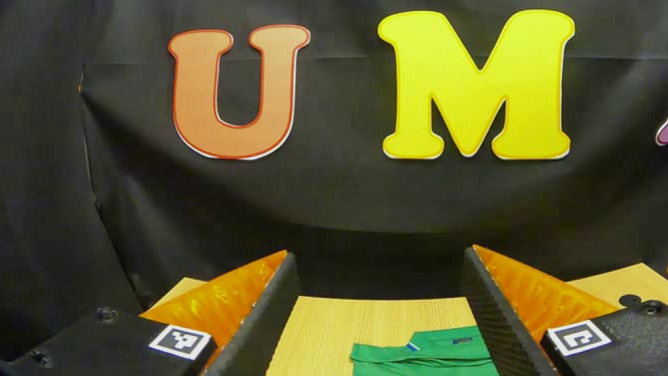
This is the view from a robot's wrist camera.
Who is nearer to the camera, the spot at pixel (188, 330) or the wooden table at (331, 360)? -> spot at pixel (188, 330)
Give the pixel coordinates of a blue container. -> blue container not found
